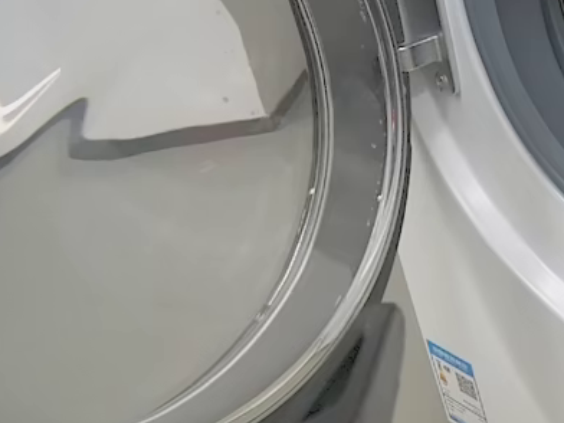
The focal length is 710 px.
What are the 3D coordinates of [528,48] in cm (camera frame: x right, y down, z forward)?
(15.6, -11.0, 44.9)

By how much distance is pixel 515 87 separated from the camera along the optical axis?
44.4cm

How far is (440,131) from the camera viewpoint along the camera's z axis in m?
0.526

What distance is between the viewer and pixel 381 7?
464 millimetres

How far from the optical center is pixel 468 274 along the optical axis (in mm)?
558

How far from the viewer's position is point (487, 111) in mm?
477

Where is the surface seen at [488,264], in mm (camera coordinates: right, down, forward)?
(151, 39, 523)

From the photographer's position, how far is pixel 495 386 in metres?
0.601

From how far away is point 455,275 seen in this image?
0.574 meters

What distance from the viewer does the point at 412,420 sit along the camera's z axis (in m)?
0.782

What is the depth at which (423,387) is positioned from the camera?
81.9 centimetres

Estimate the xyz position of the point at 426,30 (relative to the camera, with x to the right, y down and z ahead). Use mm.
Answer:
(95, -124, 486)
